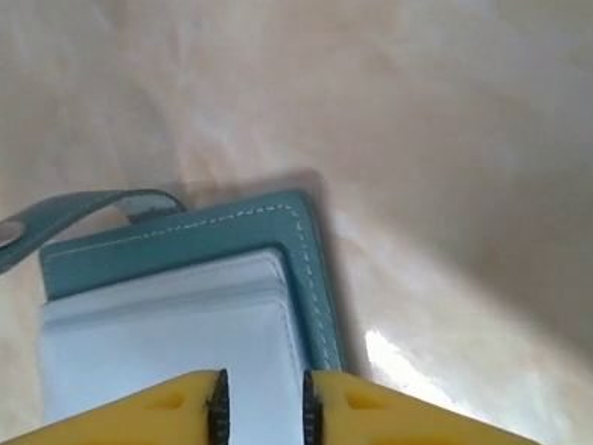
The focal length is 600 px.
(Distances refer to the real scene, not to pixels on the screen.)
the spot at pixel 11,64 distance from the spot at pixel 136,204 - 3.0 inches
sensor-to-spot at pixel 136,204 distance - 6.6 inches
camera-nearest of the spot at pixel 58,17 and the spot at pixel 374,359 - the spot at pixel 374,359
nearest pick (the spot at pixel 298,119, the spot at pixel 26,327) - the spot at pixel 298,119
spatial distance the spot at pixel 210,135 to the spot at pixel 298,119 - 1.1 inches
